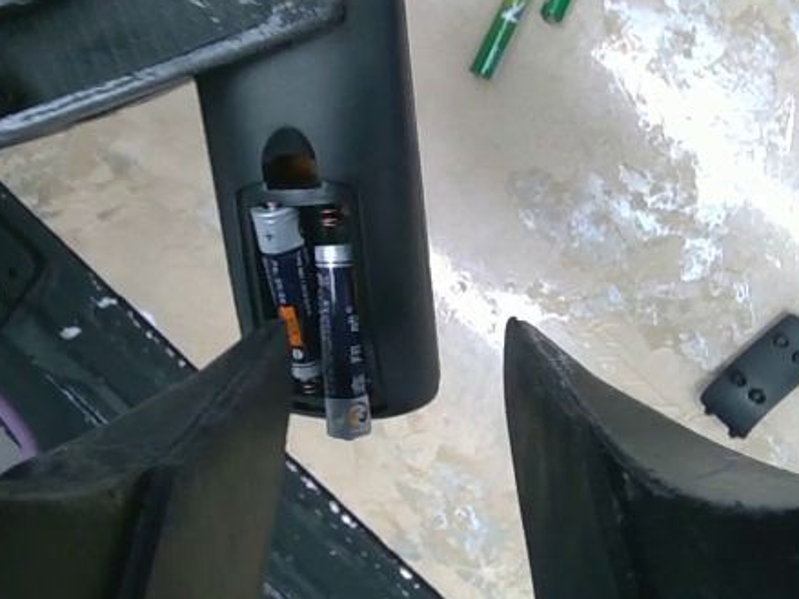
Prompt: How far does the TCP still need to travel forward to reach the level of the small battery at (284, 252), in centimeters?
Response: 1.5

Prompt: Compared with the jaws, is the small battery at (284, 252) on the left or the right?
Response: left

